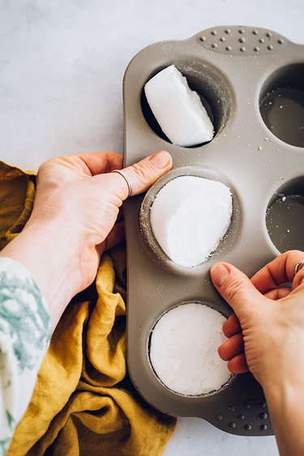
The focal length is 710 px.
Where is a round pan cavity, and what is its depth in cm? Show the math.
Pixel: (149, 232)
Opposite edges: (160, 263), (217, 171)
Apparent span = √((217 − 160)² + (263 − 171)²) = 108 px
Actual span ≈ 8.0 cm
Depth = focal length × actual span / apparent span = 710 × 8.0 / 108 = 52.6 cm
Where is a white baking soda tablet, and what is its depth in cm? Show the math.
Pixel: (189, 350)
Opposite edges: (185, 303), (194, 394)
Apparent span = √((194 − 185)² + (394 − 303)²) = 91 px
Actual span ≈ 6.6 cm
Depth = focal length × actual span / apparent span = 710 × 6.6 / 91 = 51.5 cm
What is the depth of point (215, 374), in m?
0.510
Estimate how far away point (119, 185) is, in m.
0.507
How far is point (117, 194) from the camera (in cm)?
50.7
